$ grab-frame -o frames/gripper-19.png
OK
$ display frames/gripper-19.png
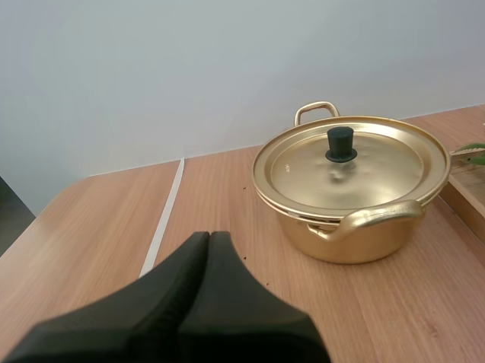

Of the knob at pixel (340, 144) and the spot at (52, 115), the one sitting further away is the spot at (52, 115).
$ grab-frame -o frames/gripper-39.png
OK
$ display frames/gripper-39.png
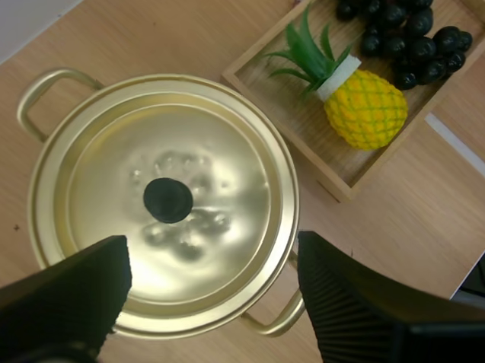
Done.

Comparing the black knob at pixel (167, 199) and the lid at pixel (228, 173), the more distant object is the lid.
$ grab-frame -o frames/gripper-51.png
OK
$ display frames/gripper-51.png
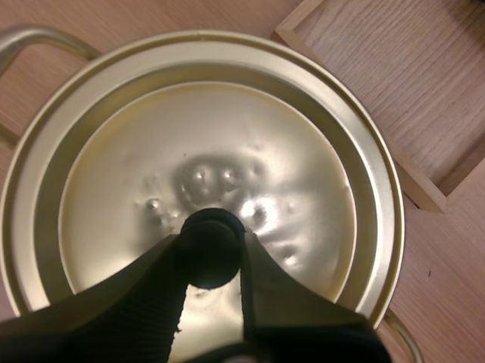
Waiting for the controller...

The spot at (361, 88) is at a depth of 0.20m.
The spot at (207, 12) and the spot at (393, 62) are 0.13m apart.
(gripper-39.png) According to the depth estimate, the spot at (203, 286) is 0.19m from the camera.
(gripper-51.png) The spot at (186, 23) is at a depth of 0.19m.
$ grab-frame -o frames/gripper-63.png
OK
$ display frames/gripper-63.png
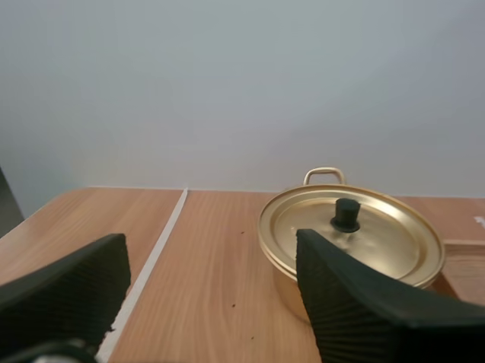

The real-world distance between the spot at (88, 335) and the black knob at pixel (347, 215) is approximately 0.23m.
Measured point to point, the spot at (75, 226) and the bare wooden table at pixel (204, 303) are 0.24m apart.
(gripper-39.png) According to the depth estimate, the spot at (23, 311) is 0.07m from the camera.
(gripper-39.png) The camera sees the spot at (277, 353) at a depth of 0.26m.
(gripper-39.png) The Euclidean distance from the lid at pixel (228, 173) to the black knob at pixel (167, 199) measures 0.05m.
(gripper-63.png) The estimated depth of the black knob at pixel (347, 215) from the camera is 0.27m.
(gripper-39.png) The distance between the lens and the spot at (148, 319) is 0.19m.
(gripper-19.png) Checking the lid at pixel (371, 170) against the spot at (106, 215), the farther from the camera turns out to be the spot at (106, 215).
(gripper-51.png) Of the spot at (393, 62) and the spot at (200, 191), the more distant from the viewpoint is the spot at (393, 62).
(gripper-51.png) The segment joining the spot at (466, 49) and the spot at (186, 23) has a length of 0.19m.
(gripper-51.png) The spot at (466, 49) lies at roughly 0.20m from the camera.
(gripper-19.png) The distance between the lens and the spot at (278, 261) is 0.28m.
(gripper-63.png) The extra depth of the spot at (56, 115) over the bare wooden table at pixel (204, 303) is 0.18m.
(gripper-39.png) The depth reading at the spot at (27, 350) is 0.07m.
